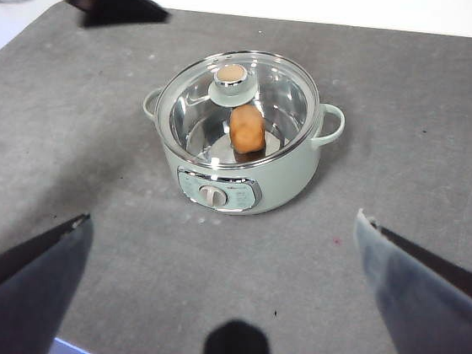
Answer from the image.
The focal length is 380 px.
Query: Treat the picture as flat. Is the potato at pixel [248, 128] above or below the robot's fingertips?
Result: above
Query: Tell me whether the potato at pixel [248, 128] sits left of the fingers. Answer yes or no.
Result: no
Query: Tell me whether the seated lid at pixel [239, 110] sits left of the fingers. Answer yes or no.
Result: no
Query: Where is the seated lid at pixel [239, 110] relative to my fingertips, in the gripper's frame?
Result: 1.3 cm right, 7.7 cm down, 43.3 cm forward
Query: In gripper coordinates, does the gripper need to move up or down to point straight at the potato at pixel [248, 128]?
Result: down
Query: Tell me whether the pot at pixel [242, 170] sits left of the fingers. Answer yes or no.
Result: no
